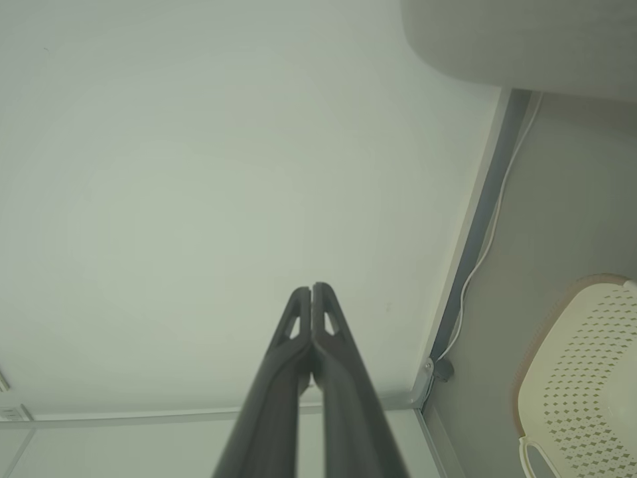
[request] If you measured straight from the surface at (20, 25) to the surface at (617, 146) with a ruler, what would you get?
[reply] 958 mm
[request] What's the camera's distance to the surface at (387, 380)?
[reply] 1053 mm
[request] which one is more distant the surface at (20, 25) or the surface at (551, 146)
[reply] the surface at (551, 146)
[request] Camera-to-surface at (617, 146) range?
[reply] 504 mm
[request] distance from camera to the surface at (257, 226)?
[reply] 742 mm
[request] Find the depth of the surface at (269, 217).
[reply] 737 mm
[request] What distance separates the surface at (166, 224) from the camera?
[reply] 706 mm
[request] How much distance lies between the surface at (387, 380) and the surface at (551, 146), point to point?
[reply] 794 mm
